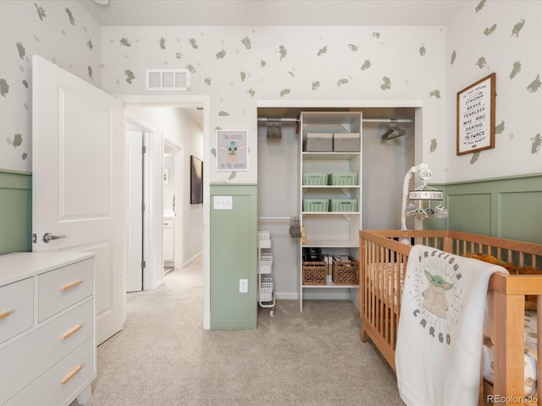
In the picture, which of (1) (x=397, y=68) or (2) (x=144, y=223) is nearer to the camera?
(1) (x=397, y=68)

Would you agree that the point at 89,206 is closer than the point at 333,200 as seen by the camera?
Yes

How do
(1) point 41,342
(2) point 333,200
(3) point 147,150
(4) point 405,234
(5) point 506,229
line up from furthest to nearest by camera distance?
(3) point 147,150 → (2) point 333,200 → (4) point 405,234 → (5) point 506,229 → (1) point 41,342

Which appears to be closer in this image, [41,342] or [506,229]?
[41,342]

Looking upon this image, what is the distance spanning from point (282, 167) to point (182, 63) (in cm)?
135

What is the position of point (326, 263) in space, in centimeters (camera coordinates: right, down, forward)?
(56, 61, 264)

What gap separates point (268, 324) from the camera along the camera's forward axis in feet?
7.40

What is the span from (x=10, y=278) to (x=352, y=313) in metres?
2.44

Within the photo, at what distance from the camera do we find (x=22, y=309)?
3.29 feet

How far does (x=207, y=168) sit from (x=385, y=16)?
74.5 inches

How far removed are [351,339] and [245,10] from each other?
2675 millimetres

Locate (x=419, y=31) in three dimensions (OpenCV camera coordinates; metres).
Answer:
(1.25, -1.45, 2.19)

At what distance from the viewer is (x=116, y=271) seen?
2.15 metres

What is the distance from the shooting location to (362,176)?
8.71ft

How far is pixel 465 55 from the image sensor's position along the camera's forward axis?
1.96 metres

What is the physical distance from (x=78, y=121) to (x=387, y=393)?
8.32 ft

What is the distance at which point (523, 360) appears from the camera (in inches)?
31.1

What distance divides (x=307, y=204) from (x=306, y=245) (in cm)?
40

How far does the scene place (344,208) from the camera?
2488 millimetres

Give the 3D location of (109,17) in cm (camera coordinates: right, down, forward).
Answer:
(-129, -149, 208)

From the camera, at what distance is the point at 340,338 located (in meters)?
2.02

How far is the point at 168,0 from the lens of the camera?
6.21 feet

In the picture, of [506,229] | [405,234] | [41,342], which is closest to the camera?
[41,342]
